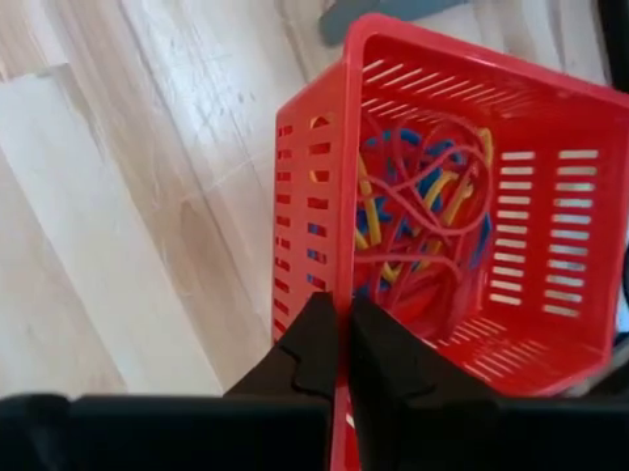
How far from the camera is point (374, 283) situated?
0.183m

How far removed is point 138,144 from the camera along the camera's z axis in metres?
0.213

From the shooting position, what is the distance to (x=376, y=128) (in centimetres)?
17.0

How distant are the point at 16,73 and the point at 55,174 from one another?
0.048m

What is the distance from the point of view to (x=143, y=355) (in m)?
0.221

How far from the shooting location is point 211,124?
0.742 ft

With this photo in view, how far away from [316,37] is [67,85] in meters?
0.135

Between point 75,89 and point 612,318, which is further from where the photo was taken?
point 75,89

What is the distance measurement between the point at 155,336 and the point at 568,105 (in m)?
0.214

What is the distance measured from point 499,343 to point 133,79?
21.8cm

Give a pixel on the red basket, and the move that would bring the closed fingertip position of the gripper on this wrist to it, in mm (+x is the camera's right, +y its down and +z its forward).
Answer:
[539, 196], offset (98, -37, 91)

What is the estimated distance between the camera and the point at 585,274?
186 millimetres

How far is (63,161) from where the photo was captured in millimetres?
201

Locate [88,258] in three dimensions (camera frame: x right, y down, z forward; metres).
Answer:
(-0.113, 0.012, 0.208)

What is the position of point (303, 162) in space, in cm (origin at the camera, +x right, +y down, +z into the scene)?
(-0.3, -2.1, 12.5)

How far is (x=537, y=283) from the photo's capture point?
204mm

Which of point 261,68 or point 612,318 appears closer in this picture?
point 612,318
